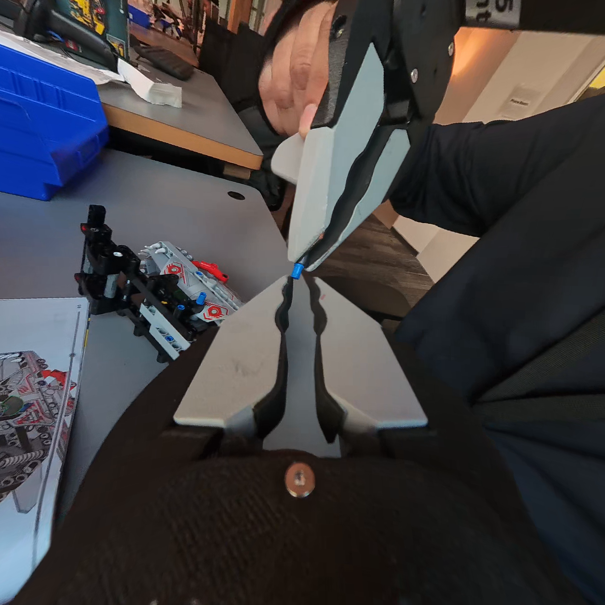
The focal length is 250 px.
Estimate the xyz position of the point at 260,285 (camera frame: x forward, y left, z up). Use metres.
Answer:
(0.338, 0.056, 0.022)

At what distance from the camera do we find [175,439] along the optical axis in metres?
0.06

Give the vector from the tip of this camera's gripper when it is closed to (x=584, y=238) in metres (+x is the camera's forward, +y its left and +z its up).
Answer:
(0.066, -0.242, 0.040)

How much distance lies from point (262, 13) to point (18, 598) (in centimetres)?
686.7

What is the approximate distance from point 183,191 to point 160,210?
0.300 ft

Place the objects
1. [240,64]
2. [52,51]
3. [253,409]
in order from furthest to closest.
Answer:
1. [240,64]
2. [52,51]
3. [253,409]

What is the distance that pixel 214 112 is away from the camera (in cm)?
70.4

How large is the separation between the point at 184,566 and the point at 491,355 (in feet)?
0.96

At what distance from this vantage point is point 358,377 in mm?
76

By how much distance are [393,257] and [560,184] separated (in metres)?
2.52

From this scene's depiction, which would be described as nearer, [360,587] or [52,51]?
[360,587]

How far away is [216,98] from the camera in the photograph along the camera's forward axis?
34.14 inches

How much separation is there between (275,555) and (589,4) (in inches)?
8.12

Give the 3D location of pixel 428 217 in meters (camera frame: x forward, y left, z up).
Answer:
(0.392, -0.194, 0.131)

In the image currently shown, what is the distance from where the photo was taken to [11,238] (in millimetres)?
246

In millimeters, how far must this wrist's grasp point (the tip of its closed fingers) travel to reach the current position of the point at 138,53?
1124

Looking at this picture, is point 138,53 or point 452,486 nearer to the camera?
point 452,486

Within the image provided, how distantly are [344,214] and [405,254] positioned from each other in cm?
297.2

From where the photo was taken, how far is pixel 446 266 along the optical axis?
2516mm

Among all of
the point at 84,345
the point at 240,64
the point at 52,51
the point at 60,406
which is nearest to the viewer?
the point at 60,406

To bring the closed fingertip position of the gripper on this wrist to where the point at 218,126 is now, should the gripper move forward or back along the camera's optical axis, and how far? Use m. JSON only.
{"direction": "forward", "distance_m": 0.448}

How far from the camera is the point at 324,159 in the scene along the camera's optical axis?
4.71 inches

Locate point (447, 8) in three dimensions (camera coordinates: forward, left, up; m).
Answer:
(0.132, -0.075, 0.153)

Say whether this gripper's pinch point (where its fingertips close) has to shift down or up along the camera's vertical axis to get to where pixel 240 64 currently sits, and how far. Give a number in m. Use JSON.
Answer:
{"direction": "up", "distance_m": 1.099}

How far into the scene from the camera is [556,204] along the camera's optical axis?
24.3 cm

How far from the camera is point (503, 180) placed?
0.30 m

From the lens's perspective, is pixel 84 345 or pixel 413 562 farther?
pixel 84 345
